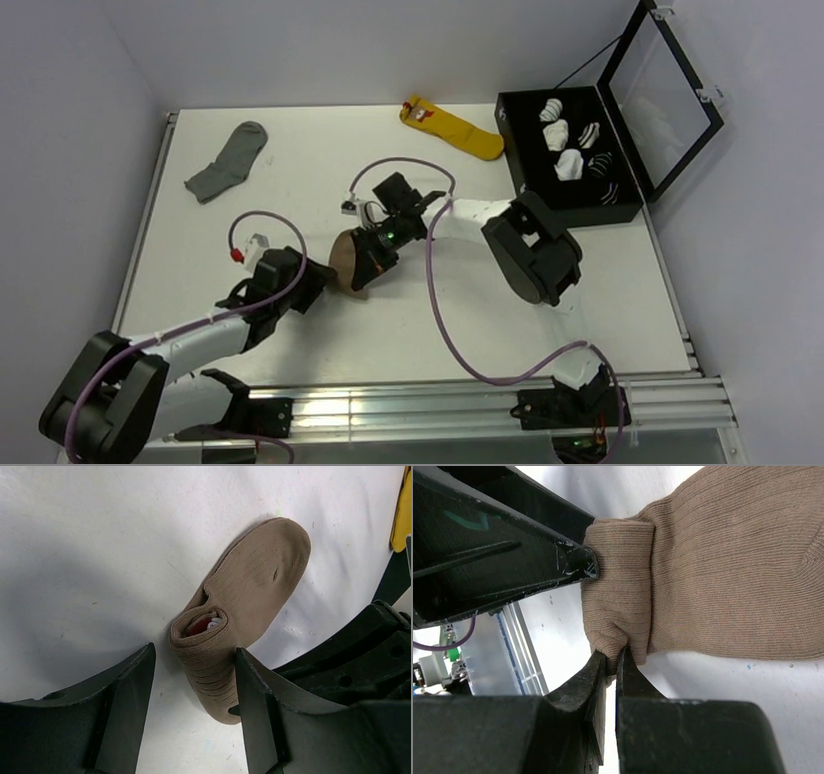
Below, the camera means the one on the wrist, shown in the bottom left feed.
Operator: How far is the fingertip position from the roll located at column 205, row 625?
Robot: 0.8 inches
